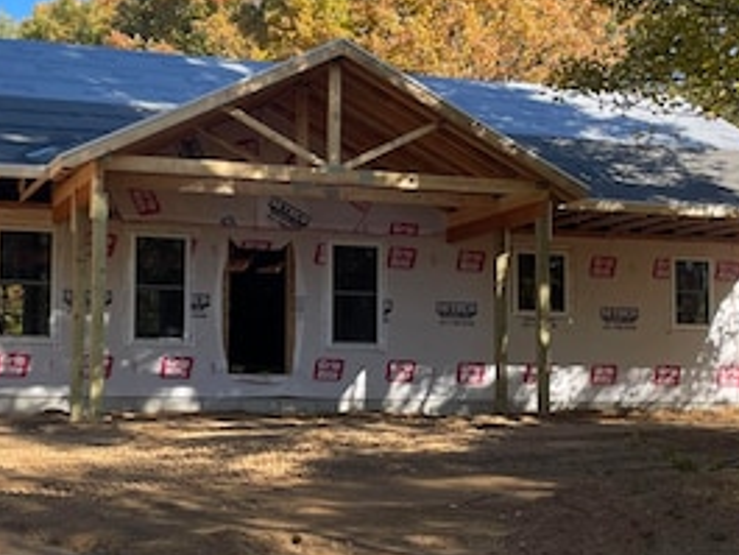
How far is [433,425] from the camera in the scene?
15628mm

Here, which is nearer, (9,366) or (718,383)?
(9,366)

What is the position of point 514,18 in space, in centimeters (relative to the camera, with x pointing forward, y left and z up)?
(3473, -375, 669)

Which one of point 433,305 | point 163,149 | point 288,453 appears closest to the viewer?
point 288,453

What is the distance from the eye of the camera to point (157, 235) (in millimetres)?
17480

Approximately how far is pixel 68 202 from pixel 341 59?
383cm

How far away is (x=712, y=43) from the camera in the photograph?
12795 millimetres

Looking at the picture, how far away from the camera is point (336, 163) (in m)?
15.2

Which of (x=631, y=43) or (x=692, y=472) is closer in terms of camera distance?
(x=692, y=472)

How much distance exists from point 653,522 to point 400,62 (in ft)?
85.4

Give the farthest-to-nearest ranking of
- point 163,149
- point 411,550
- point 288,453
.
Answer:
point 163,149 > point 288,453 > point 411,550

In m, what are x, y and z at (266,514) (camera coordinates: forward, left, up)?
(9.87, 0.76, -1.74)

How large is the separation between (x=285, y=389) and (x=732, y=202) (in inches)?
255

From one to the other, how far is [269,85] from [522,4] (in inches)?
826

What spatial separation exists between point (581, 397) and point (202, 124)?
24.3 feet

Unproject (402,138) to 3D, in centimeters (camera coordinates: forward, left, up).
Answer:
(1536, -38, 159)

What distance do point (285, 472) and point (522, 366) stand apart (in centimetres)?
785

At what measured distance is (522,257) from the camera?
63.9ft

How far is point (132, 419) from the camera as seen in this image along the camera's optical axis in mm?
15928

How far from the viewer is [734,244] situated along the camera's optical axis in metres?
20.5

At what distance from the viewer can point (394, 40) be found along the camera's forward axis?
34117mm

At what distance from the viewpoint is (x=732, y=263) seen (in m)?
20.5

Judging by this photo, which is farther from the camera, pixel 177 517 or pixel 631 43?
pixel 631 43
